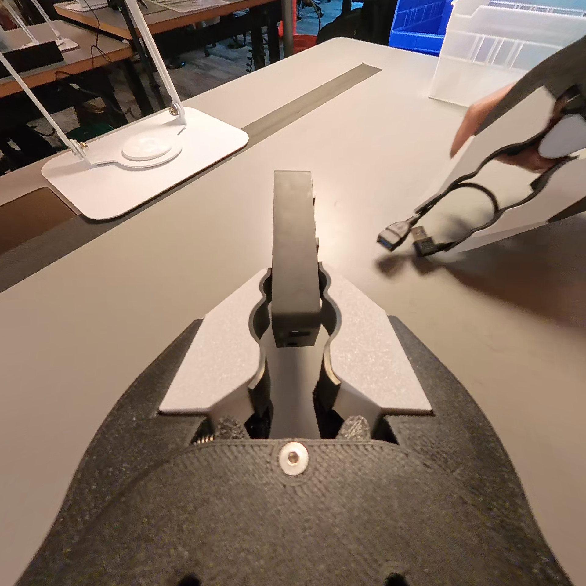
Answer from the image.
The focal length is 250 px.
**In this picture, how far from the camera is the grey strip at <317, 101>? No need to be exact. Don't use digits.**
forty centimetres

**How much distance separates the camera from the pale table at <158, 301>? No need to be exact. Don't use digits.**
twenty-one centimetres

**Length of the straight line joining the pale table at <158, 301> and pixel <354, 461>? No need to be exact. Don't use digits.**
twenty centimetres

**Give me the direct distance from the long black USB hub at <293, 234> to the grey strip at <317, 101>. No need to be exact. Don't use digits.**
thirty-nine centimetres

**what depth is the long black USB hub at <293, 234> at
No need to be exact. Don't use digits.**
thirteen centimetres

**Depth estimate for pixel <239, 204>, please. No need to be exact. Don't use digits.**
twenty-seven centimetres

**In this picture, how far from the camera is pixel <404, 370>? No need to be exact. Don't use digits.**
seven centimetres

